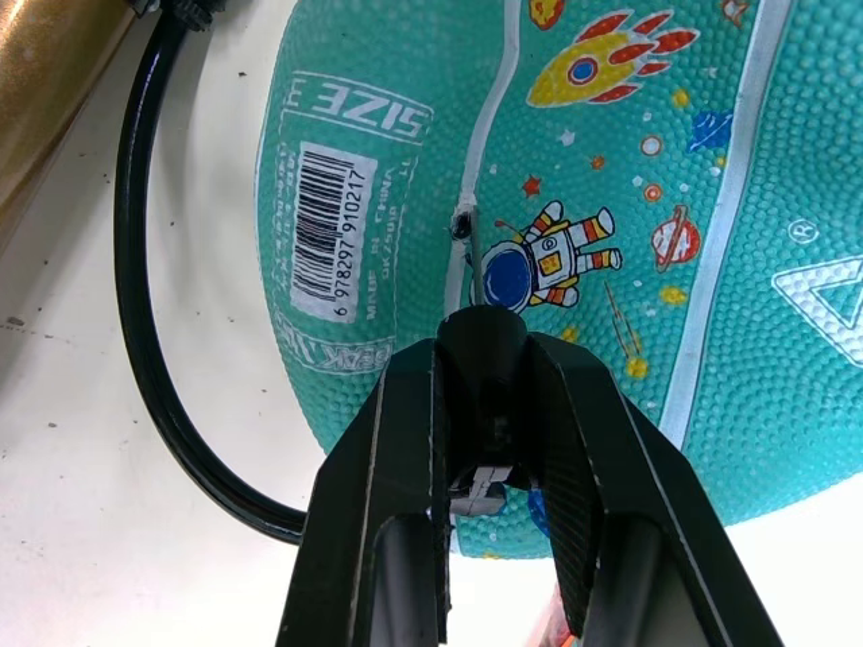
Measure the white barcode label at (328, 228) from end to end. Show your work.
Real size ≈ 3.3 cm
Edges: (316, 316), (339, 150)
Size in the image = sqrt((339 - 316)^2 + (316 - 150)^2) = 168 px
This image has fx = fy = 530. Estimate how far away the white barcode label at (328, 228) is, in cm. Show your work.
Distance = focal length * real size / size in the image = 530 * 3.3 / 168 = 10.4 cm
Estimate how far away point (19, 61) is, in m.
0.107
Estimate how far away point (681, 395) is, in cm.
11.8
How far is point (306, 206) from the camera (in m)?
0.101
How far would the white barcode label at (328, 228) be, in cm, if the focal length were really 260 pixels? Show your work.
Distance = focal length * real size / size in the image = 260 * 3.3 / 168 = 5.1 cm
